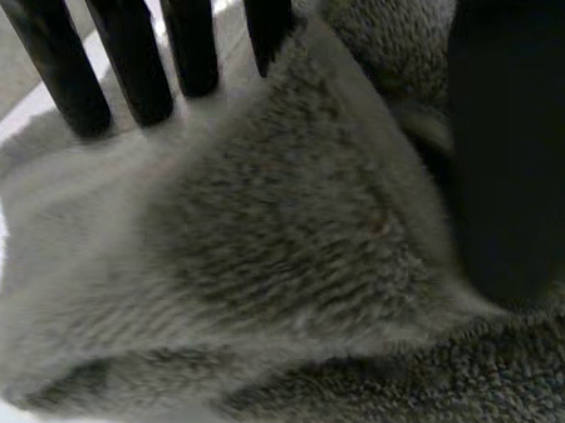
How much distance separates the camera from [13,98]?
1.808ft

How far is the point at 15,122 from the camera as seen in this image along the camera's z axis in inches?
20.34

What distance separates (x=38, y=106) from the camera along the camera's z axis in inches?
20.14

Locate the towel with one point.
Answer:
(280, 236)

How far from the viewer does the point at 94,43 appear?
1.789 ft
